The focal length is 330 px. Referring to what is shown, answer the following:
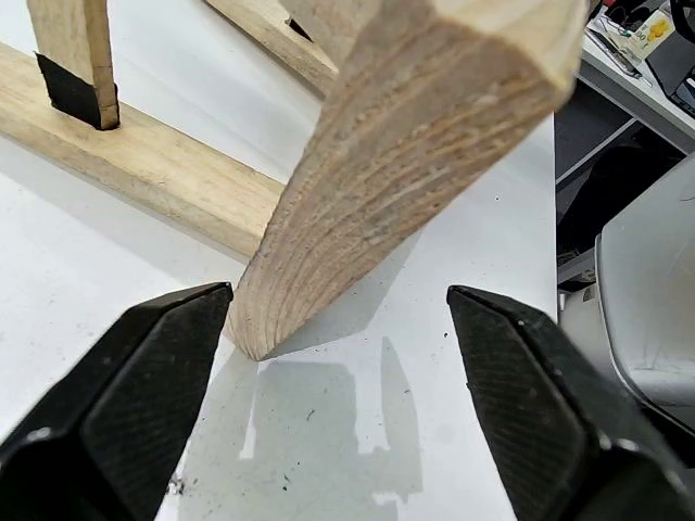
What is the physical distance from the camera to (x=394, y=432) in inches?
6.03

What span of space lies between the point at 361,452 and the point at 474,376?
3.14 inches

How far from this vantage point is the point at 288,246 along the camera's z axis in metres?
0.091

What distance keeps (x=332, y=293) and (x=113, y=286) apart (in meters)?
0.097

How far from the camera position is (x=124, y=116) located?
5.88 inches

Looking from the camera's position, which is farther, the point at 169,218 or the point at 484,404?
the point at 169,218

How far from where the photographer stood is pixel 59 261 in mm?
130

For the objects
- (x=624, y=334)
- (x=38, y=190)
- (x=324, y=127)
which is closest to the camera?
(x=324, y=127)

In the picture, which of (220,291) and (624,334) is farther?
(624,334)

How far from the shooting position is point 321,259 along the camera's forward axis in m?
0.087

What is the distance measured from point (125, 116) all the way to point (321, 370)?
0.147 m

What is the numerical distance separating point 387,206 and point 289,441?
110 mm

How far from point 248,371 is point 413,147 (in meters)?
0.118

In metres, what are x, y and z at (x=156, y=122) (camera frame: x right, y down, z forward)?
(-0.090, -0.073, 0.154)

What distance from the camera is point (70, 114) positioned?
0.458ft

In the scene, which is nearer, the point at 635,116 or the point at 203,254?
the point at 203,254

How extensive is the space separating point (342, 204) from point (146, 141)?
12.5 centimetres

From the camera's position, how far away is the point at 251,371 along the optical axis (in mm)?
142

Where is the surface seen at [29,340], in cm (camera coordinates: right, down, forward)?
(-11.1, 2.1, 11.3)

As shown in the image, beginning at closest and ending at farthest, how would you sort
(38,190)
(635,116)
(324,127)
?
(324,127)
(38,190)
(635,116)

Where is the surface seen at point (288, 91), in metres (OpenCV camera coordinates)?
(-0.046, -0.141, 0.248)

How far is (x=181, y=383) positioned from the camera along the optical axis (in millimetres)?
74

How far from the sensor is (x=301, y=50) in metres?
0.237
